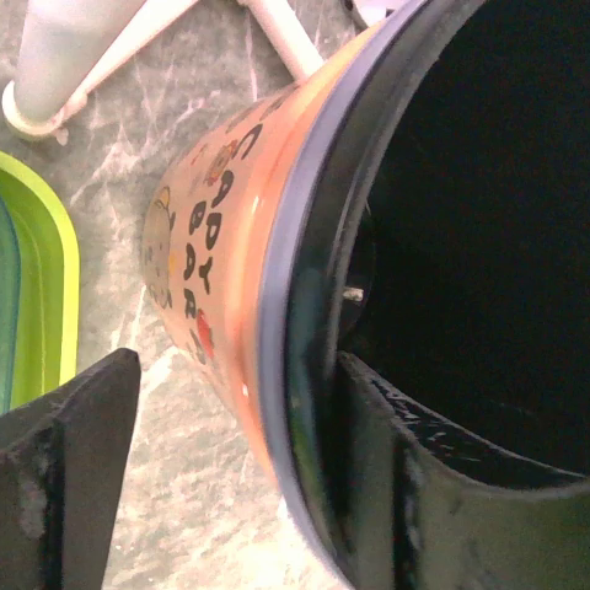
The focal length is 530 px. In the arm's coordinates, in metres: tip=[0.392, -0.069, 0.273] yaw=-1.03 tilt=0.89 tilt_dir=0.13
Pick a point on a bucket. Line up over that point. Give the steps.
Bucket: at (466, 228)
Spot straight below the gripper: (235, 360)
Error right in the image ≈ 0.151 m
Error up in the image ≈ 0.042 m
Image right, in the arm's axes = (cos(yaw), sin(yaw)) = (cos(-1.03), sin(-1.03)) = (0.515, -0.857)
Image up, in the arm's axes = (-sin(yaw), cos(yaw)) = (0.857, 0.515)
Move = error right × image right + error up × image up = 0.151 × (0.515, -0.857) + 0.042 × (0.857, 0.515) = (0.114, -0.108) m
Goal = tip + move = (0.392, -0.069) + (0.114, -0.108) = (0.506, -0.177) m
Length of the move = √(0.114² + (-0.108)²) = 0.157 m
Already lined up (within 0.02 m)? 0.157 ≥ 0.02, so no
